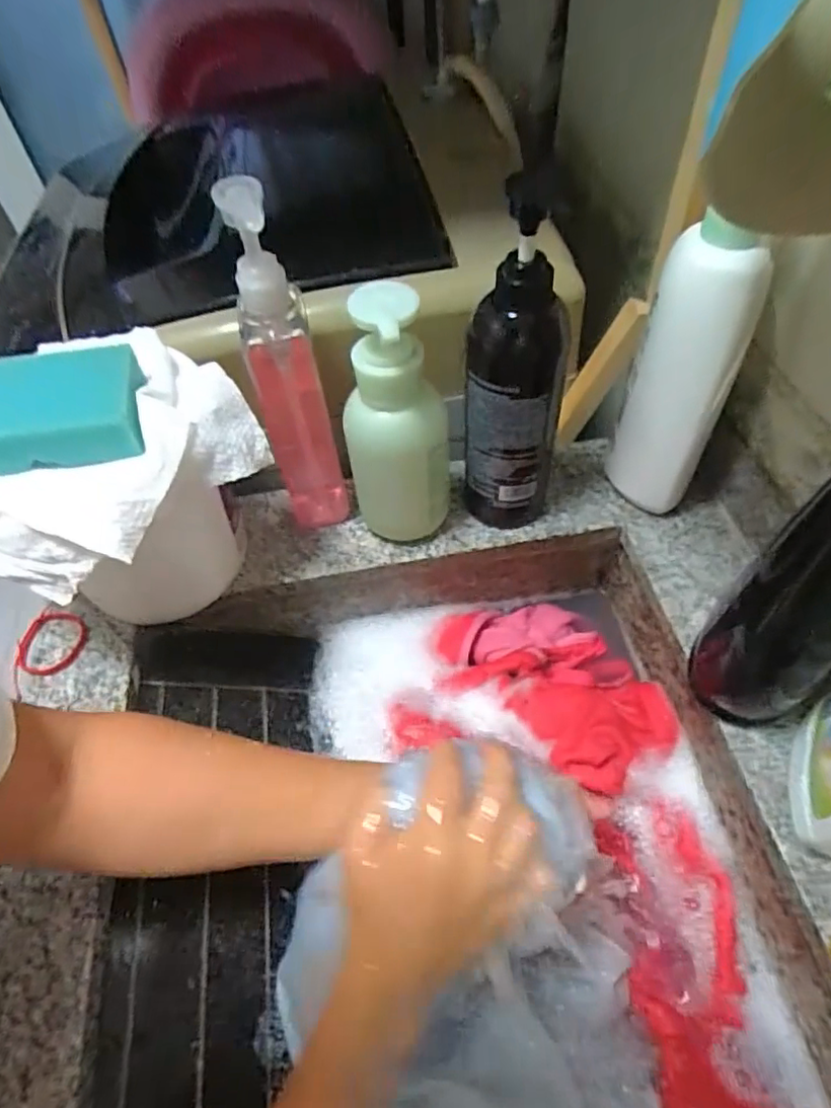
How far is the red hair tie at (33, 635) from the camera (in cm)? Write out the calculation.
Edges: (18, 643), (87, 643)
Physical size ≈ 5.3 cm
Apparent size = 87 − 18 = 69 px
Focal length ≈ 600 px
Distance = focal length × physical size ÷ apparent size = 600 × 5.3 ÷ 69 = 46.1 cm
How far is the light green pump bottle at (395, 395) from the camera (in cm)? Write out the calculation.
Edges: (391, 280), (399, 543)
Physical size ≈ 19.0 cm
Apparent size = √((399 − 391)² + (543 − 280)²) = 263 px
Distance = focal length × physical size ÷ apparent size = 600 × 19.0 ÷ 263 = 43.3 cm
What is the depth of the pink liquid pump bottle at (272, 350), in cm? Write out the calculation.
Edges: (236, 175), (320, 528)
Physical size ≈ 25.9 cm
Apparent size = √((320 − 236)² + (528 − 175)²) = 363 px
Distance = focal length × physical size ÷ apparent size = 600 × 25.9 ÷ 363 = 42.8 cm
